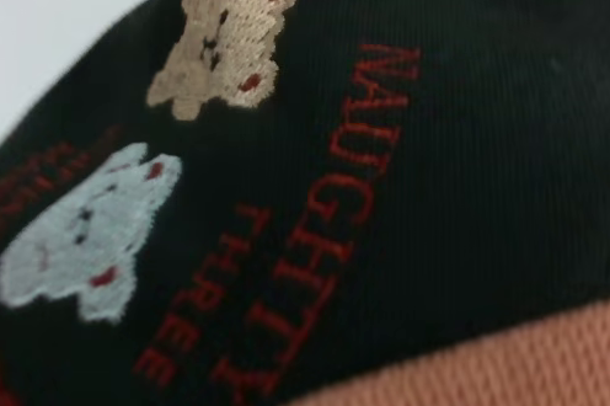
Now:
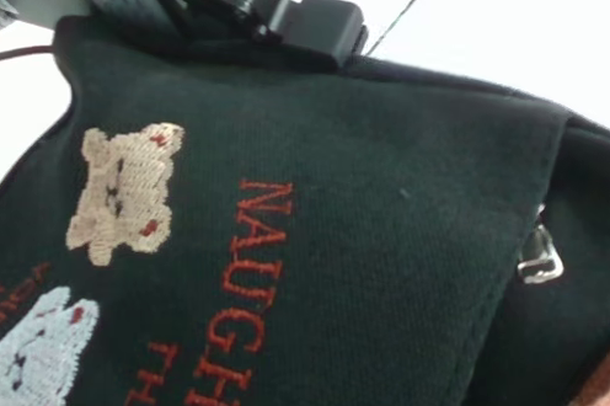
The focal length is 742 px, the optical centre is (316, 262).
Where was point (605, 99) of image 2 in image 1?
out of view
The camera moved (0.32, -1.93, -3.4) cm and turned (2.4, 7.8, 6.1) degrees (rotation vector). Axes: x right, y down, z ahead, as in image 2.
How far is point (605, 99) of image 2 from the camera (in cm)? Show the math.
Match in image 1: out of view, so can't triangulate
Depth by eye ≈ 67.5 cm
